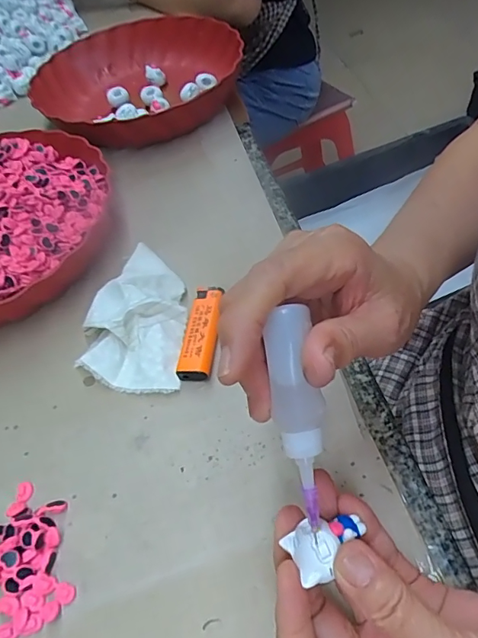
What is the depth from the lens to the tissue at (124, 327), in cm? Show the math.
Opposite edges: (140, 242), (140, 394)
Real size across the line of sight ≈ 11.9 cm
Apparent size = 394 − 242 = 152 px
Focal length ≈ 460 px
Distance from the camera = focal length × real size / apparent size = 460 × 11.9 / 152 = 36.0 cm
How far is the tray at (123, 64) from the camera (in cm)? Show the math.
Opposite edges: (30, 102), (243, 44)
Real size across the line of sight ≈ 26.5 cm
Apparent size = √((243 − 30)² + (102 − 44)²) = 221 px
Distance from the camera = focal length × real size / apparent size = 460 × 26.5 / 221 = 55.2 cm
